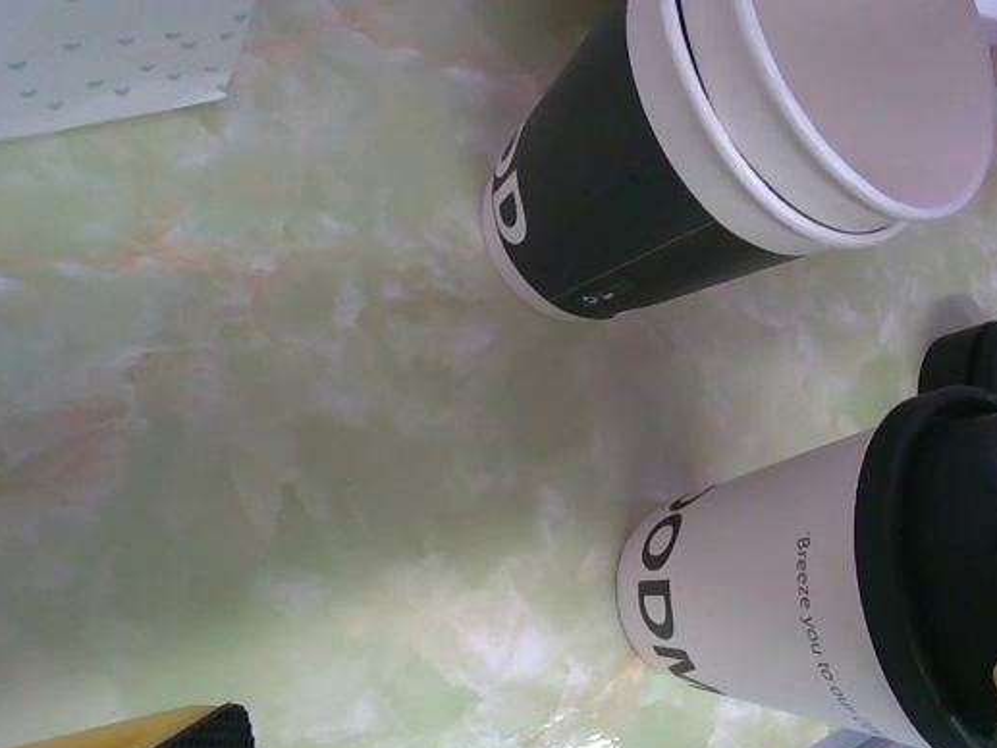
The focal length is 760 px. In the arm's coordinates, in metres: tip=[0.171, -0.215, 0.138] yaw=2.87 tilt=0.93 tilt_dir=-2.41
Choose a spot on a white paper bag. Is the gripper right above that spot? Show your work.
White paper bag: pixel (76, 62)
Where the gripper would land: (335, 664)
Error right in the picture ≈ -0.075 m
Error up in the picture ≈ 0.119 m
Picture right, in the arm's axes = (cos(yaw), sin(yaw)) = (cos(2.87), sin(2.87)) = (-0.963, 0.268)
Picture up, in the arm's axes = (-sin(yaw), cos(yaw)) = (-0.268, -0.963)
Move = error right × picture right + error up × picture up = -0.075 × (-0.963, 0.268) + 0.119 × (-0.268, -0.963) = (0.040, -0.135) m
Target = tip + move = (0.171, -0.215) + (0.040, -0.135) = (0.211, -0.350) m
Distance to move = √(0.040² + (-0.135)²) = 0.141 m
Lined up (within 0.02 m)? 0.141 ≥ 0.02, so no
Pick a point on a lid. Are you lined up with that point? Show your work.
Lid: pixel (988, 534)
Where the gripper would land: (335, 664)
Error right in the picture ≈ 0.083 m
Error up in the picture ≈ 0.028 m
Picture right, in the arm's axes = (cos(yaw), sin(yaw)) = (cos(2.87), sin(2.87)) = (-0.963, 0.268)
Picture up, in the arm's axes = (-sin(yaw), cos(yaw)) = (-0.268, -0.963)
Move = error right × picture right + error up × picture up = 0.083 × (-0.963, 0.268) + 0.028 × (-0.268, -0.963) = (-0.087, -0.005) m
Target = tip + move = (0.171, -0.215) + (-0.087, -0.005) = (0.084, -0.220) m
Distance to move = √((-0.087)² + (-0.005)²) = 0.087 m
Lined up (within 0.02 m)? 0.087 ≥ 0.02, so no
